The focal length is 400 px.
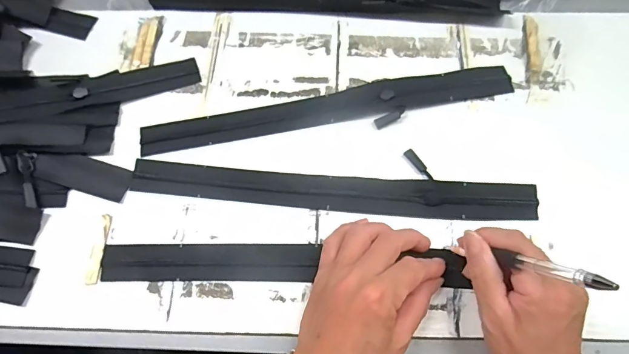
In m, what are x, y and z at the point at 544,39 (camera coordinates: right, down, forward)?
(0.231, -0.139, 0.402)

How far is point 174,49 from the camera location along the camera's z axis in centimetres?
40.7

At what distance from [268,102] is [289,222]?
121 millimetres

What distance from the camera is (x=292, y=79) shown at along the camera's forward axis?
39.4 cm

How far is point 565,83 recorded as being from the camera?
15.13 inches

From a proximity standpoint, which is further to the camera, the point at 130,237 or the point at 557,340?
the point at 130,237

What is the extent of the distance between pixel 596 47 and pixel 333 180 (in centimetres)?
29.7

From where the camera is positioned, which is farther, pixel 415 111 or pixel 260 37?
pixel 260 37

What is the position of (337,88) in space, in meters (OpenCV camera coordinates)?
(0.022, -0.086, 0.389)

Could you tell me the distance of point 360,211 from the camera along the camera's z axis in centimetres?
34.6

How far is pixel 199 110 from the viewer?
15.05 inches

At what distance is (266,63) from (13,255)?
0.279 meters

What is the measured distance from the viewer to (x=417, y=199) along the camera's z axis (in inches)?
13.48

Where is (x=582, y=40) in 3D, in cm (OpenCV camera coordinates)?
(26.8, -13.6, 40.0)

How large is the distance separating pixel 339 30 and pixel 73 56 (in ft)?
0.889

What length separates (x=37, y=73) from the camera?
0.396 meters

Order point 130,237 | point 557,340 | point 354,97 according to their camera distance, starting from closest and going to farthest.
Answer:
point 557,340, point 130,237, point 354,97

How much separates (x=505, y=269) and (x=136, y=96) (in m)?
0.355

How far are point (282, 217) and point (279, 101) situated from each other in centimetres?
11.5

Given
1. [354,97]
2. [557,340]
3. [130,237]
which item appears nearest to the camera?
[557,340]

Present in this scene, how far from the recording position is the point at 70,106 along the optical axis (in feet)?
1.208

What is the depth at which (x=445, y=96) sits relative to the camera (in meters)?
0.376
